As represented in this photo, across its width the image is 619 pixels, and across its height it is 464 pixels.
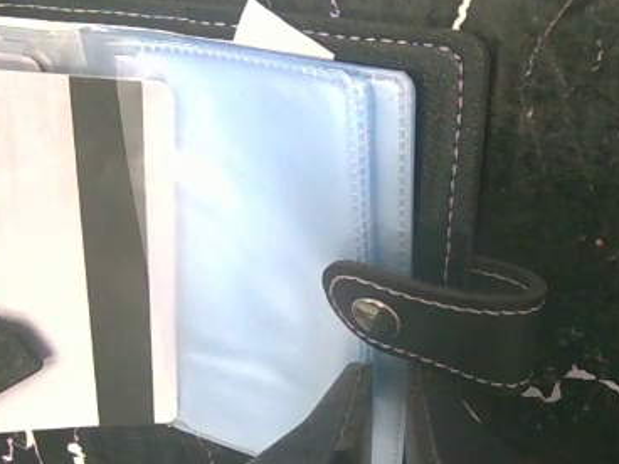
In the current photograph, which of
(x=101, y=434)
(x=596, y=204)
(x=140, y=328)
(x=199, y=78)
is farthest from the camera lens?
(x=101, y=434)

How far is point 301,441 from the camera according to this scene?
0.097 m

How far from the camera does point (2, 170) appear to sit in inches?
6.07

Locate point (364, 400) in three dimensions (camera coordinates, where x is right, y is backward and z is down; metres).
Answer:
(0.010, -0.124, 0.029)

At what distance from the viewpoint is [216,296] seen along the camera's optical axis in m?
0.159

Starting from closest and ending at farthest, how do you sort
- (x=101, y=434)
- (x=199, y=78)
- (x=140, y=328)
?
1. (x=199, y=78)
2. (x=140, y=328)
3. (x=101, y=434)

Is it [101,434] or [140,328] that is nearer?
[140,328]

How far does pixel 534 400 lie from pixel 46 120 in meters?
0.111

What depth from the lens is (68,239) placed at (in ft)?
0.523

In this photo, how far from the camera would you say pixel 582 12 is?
11.1 centimetres

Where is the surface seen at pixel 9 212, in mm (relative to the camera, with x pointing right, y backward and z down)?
(-60, -157, -4)

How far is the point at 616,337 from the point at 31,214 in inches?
4.68

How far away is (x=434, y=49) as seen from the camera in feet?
0.404

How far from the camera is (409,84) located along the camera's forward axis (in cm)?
12.6

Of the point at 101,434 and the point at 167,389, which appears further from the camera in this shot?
the point at 101,434

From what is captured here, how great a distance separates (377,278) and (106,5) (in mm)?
77

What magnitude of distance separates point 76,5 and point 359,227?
0.074 meters

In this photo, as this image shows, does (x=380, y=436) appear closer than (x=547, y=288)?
No

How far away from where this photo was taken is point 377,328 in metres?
0.135

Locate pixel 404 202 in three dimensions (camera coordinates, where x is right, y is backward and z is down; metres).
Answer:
(0.018, -0.134, -0.005)

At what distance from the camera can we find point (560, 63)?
0.115 meters

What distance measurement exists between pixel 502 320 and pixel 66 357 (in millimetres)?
100

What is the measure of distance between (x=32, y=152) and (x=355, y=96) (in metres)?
0.067
